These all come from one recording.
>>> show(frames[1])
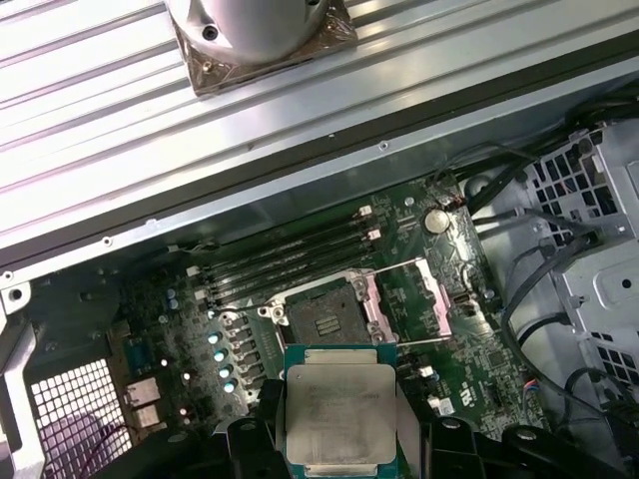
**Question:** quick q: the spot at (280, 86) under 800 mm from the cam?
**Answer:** yep

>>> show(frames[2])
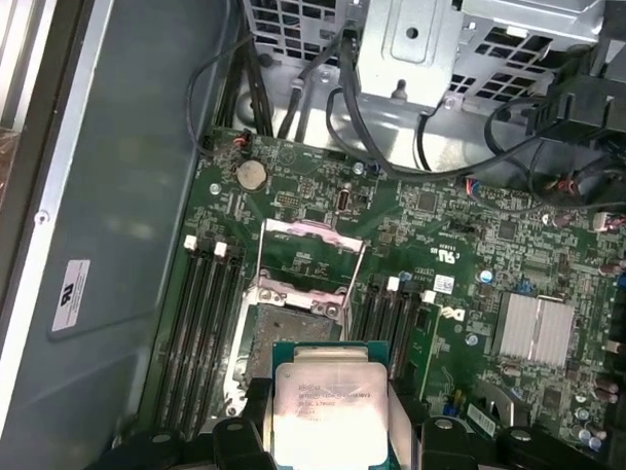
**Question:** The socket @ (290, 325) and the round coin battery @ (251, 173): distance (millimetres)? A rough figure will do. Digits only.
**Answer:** 107

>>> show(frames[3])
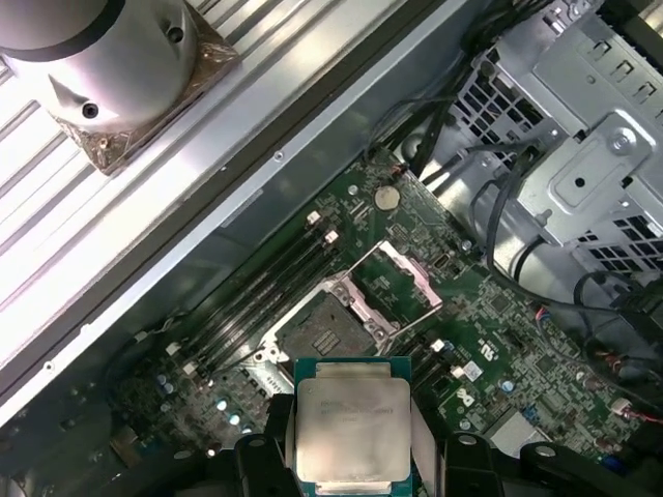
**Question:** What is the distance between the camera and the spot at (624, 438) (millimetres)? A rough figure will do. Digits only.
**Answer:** 315

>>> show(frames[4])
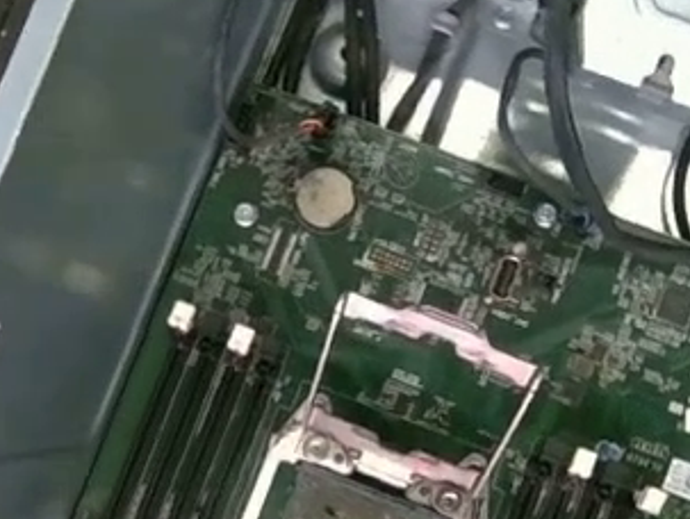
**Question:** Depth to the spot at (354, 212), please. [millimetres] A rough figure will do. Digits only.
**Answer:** 308

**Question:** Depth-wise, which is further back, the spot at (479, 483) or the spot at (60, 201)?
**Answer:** spot at (479, 483)

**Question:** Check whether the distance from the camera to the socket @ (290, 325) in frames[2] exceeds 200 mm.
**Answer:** yep

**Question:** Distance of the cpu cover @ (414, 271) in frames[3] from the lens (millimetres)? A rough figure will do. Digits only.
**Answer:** 316

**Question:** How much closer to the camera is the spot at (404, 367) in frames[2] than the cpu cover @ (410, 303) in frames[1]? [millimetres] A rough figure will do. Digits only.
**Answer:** 60

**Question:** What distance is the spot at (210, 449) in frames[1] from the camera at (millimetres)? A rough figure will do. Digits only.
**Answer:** 106

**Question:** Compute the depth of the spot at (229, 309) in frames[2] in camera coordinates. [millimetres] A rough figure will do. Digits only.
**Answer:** 278

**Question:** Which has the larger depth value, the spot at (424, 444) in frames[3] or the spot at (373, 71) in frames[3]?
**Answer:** spot at (373, 71) in frames[3]

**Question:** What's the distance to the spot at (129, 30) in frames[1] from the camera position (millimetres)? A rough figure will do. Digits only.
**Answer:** 374

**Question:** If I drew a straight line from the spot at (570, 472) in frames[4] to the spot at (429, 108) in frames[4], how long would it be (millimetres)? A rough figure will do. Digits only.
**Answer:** 137

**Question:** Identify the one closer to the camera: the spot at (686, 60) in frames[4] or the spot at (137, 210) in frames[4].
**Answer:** spot at (686, 60) in frames[4]

